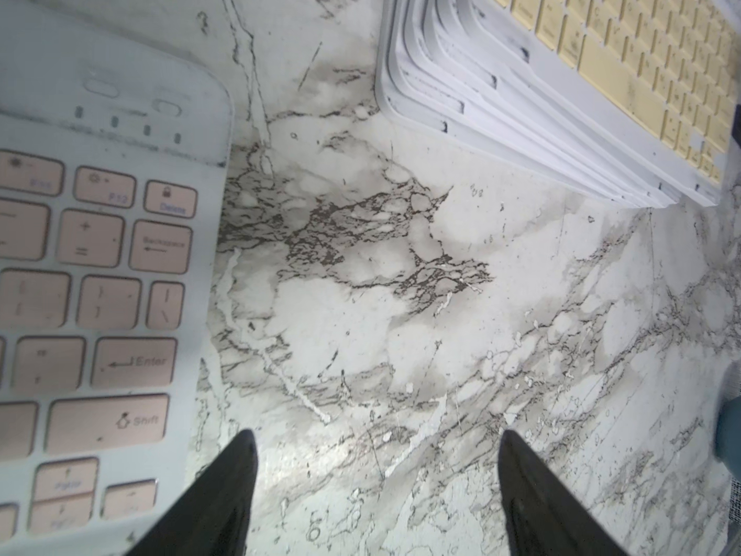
### what sideways move puts the gripper in line with the lone pink keypad at (20, 281) in cm?
Best guess: 9.2 cm to the left.

### Distance the end effector must still advance to draw level with the lone pink keypad at (20, 281) in cm?
That'd be 1.6 cm.

### Where is the lone pink keypad at (20, 281) vertically relative to where my hand is pointing, in the wrist camera image in cm?
Offset is 3.8 cm up.

